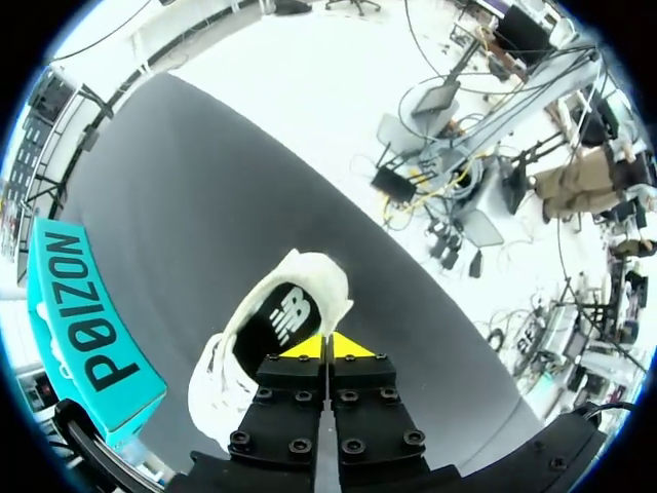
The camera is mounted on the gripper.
The distance separating the spot at 217,118 and the black insole @ 276,319 is roughly 31.3 cm.
Between the black insole @ 276,319 and the spot at 438,380, the one more in the foreground is the black insole @ 276,319.
Measured from the camera, the spot at 421,190 is 92.9 cm away.
